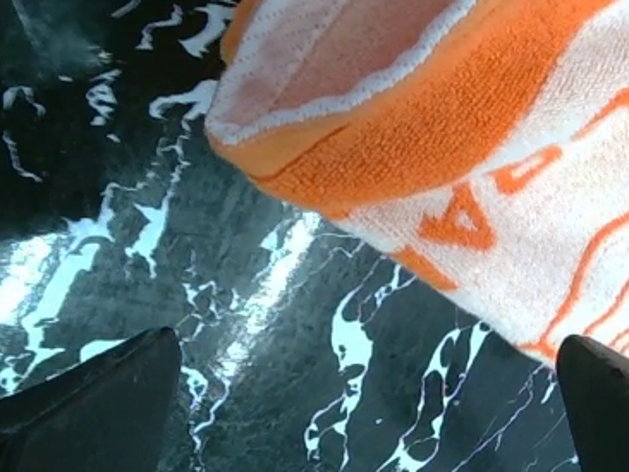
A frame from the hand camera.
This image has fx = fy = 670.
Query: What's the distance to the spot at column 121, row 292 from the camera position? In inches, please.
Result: 7.5
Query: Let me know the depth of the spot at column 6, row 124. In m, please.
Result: 0.161
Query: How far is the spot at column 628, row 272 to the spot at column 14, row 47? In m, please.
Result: 0.222
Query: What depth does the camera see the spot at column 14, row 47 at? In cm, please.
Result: 15.6
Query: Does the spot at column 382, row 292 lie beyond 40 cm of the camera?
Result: no
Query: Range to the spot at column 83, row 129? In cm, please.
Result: 16.9
